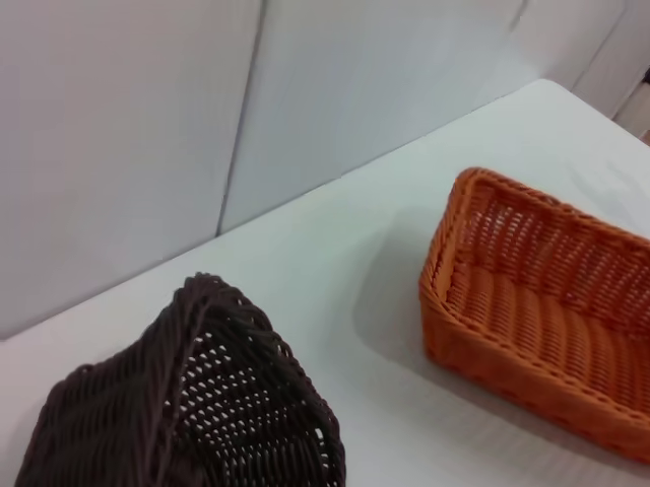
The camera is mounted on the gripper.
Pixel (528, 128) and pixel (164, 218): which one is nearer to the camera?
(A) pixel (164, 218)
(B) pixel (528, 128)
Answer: A
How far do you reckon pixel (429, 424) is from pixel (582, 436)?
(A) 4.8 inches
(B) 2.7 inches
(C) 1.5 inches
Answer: A
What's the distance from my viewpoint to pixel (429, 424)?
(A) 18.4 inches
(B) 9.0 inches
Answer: A
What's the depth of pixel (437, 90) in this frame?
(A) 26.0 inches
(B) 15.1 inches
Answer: A
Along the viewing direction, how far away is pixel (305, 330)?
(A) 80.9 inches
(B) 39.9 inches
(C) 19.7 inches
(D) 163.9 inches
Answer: C
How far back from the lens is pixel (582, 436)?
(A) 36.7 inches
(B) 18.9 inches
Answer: B
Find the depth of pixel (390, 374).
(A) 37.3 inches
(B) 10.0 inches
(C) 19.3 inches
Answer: C
